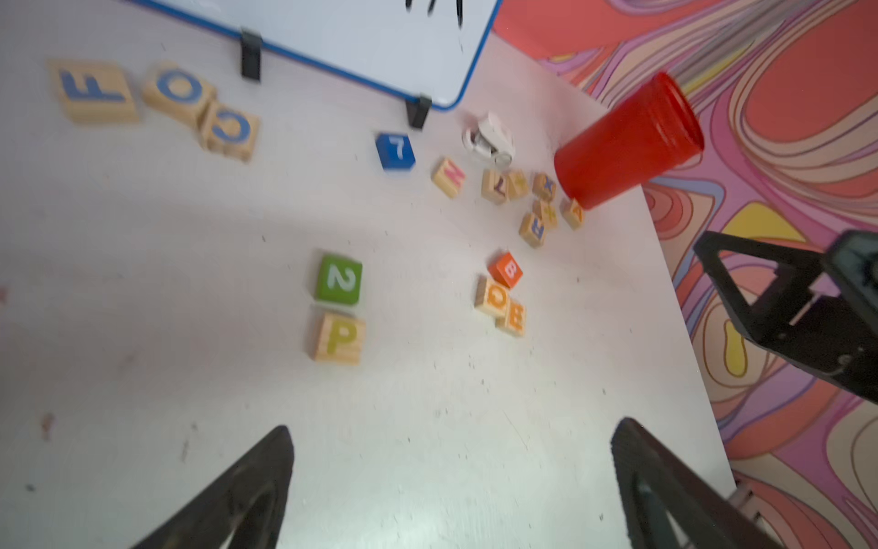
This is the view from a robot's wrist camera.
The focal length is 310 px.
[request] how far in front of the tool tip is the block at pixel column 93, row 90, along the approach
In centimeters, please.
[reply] roughly 14.1 centimeters
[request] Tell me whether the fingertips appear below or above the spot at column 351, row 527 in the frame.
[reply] above
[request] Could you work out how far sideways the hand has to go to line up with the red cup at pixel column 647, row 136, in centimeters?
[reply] 25.8 centimeters right
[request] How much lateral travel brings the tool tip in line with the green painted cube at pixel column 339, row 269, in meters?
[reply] 0.074 meters left
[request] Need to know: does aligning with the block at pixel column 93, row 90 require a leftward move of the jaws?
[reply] yes
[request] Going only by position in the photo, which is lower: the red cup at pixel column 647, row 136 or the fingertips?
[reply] the fingertips
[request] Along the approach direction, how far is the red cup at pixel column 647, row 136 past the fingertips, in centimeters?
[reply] roughly 34.7 centimeters
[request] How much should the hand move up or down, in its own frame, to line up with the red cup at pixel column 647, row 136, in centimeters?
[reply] 5.5 centimeters up
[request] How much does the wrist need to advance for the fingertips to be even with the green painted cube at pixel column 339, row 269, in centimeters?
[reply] roughly 14.1 centimeters
